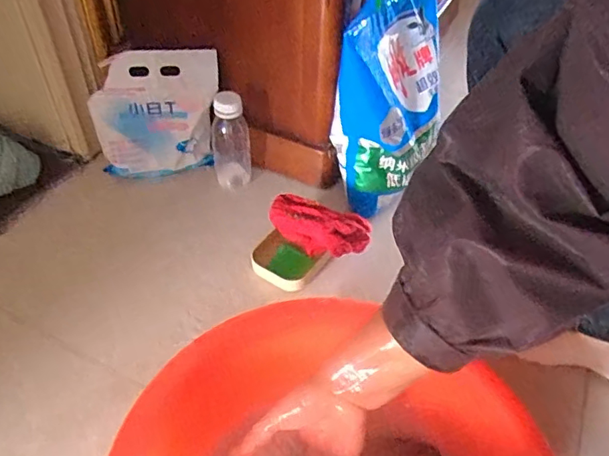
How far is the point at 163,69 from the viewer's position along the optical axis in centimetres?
77.2

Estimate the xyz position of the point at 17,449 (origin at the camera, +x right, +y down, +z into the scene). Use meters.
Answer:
(-0.306, 0.237, 0.555)

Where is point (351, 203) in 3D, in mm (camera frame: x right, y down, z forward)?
(70, -37, 788)

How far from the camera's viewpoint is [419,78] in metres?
0.751

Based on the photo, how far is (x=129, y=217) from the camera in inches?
31.23

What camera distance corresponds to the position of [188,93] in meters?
0.790

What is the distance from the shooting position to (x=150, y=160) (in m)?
0.834

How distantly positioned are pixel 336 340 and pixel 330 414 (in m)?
0.090

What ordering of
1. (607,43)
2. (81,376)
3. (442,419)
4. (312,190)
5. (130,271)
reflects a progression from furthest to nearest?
(312,190) → (130,271) → (81,376) → (442,419) → (607,43)

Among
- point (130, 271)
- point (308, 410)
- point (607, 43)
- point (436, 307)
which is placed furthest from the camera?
point (130, 271)

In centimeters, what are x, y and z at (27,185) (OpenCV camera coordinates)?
(-43.8, -6.7, 82.3)

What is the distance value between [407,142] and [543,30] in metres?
0.415

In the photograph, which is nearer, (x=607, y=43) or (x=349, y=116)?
(x=607, y=43)

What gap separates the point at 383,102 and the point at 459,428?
448 millimetres

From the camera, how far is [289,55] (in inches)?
28.15

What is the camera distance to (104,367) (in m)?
0.621

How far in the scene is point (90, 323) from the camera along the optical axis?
665 mm

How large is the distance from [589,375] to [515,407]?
180 mm

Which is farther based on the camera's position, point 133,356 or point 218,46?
point 218,46

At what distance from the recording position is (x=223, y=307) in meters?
0.670

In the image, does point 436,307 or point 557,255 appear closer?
point 557,255

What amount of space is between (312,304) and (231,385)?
4.41 inches

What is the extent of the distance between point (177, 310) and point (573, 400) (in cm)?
48.9
